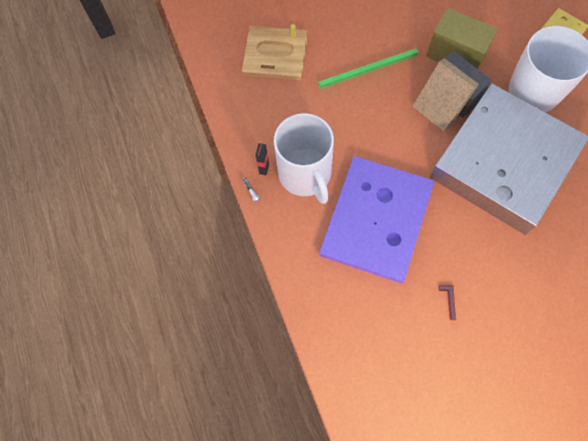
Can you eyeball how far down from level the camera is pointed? 71°
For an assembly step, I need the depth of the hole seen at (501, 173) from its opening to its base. 0.007 m
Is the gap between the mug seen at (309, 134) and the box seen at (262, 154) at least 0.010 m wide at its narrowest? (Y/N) Y
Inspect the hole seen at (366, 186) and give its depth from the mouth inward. 0.008 m
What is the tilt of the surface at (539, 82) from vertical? 1°
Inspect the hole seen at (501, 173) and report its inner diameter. 0.013 m
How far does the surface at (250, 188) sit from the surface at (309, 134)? 0.123 m
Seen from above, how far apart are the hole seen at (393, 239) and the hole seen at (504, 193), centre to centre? 0.170 m
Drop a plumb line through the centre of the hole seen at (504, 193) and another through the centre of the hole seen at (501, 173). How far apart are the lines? 0.032 m
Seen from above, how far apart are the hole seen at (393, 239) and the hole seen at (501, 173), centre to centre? 0.183 m
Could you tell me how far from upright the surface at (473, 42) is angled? 89°
